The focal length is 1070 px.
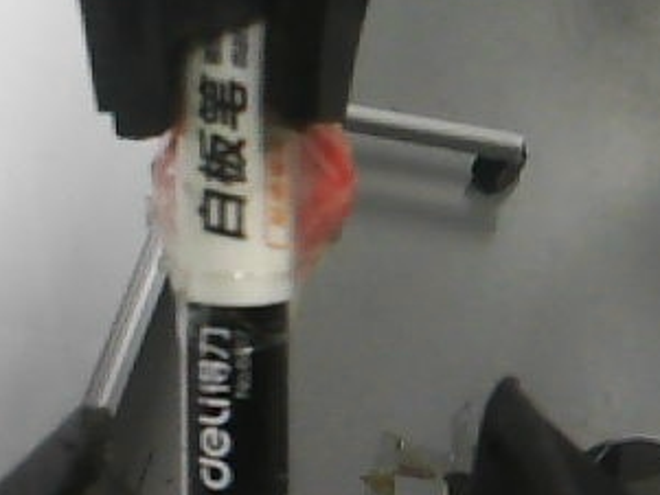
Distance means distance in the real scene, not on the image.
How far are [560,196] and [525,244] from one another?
82mm

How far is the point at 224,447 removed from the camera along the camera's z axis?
0.466 ft

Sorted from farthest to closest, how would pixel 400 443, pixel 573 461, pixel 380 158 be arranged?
pixel 380 158 > pixel 400 443 > pixel 573 461

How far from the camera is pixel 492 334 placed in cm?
121.4

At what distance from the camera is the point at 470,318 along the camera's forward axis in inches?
48.17

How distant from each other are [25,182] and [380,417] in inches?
31.24

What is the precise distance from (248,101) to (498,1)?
4.526 feet

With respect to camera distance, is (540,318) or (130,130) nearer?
(130,130)

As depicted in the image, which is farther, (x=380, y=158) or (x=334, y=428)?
(x=380, y=158)

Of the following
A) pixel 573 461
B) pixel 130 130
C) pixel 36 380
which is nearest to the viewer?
pixel 573 461

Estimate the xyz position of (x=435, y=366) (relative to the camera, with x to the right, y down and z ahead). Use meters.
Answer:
(0.117, 0.133, 1.197)

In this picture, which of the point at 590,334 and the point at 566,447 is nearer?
the point at 566,447

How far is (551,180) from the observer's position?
1311 mm

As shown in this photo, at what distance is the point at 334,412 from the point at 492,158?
344 mm

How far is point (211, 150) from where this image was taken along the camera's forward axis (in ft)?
0.443

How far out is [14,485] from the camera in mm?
102

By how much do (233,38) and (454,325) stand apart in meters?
1.106

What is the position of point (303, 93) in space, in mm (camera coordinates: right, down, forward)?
(-3, -19, 132)

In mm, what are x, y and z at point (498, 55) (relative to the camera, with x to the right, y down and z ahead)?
(221, -251, 1409)

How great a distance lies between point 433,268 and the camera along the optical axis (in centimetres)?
125.6

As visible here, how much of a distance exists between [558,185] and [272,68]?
1.210 meters

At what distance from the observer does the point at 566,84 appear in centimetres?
138.1

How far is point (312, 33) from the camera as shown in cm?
12.8
